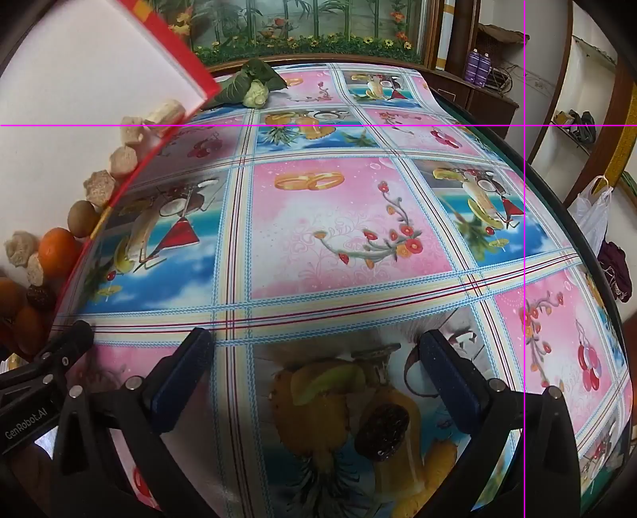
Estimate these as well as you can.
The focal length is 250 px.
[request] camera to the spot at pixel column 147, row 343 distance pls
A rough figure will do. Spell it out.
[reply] Eleven centimetres.
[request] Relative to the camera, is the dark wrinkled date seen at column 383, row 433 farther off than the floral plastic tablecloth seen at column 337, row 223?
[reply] No.
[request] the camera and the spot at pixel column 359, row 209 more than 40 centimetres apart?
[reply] No.
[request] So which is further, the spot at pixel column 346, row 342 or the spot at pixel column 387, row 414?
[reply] The spot at pixel column 346, row 342.
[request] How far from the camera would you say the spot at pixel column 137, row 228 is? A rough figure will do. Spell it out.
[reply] Sixteen centimetres.
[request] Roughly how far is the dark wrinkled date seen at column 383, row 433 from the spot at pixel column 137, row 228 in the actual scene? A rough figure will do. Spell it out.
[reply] Twenty-one centimetres.
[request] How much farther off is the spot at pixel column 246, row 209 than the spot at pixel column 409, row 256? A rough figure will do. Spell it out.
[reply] Two centimetres.
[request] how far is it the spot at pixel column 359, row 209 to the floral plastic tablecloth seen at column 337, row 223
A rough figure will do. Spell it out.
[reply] Two centimetres.
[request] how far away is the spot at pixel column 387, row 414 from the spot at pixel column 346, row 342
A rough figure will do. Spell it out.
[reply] Four centimetres.
